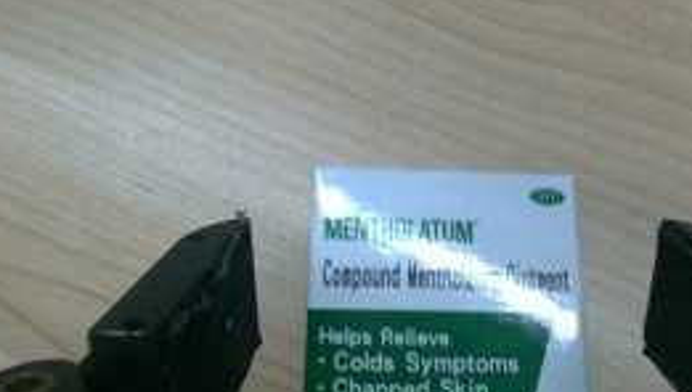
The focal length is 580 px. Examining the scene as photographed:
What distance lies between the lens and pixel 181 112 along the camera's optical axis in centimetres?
15.1

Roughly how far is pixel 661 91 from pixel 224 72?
0.118m

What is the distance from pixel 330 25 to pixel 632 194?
0.092m

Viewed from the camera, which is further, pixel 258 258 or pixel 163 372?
pixel 258 258

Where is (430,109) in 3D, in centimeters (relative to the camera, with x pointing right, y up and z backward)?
(2.3, 2.3, -15.1)

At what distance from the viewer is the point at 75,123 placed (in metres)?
0.150

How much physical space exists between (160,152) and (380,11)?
69 mm

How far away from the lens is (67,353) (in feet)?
0.435

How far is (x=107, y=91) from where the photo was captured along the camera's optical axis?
153 mm

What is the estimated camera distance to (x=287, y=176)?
14.6 centimetres

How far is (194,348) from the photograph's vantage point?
0.246 feet

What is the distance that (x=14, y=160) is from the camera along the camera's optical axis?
14.7 cm

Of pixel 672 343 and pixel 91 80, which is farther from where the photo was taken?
pixel 91 80

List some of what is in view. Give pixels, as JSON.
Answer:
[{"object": "green-and-white box", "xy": [444, 348]}]

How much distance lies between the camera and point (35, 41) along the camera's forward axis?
0.516 feet

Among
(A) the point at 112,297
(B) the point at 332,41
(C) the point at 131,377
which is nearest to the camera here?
(C) the point at 131,377

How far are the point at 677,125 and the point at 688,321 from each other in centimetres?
8.6

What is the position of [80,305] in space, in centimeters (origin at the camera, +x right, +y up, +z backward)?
(-6.0, -2.5, -13.6)
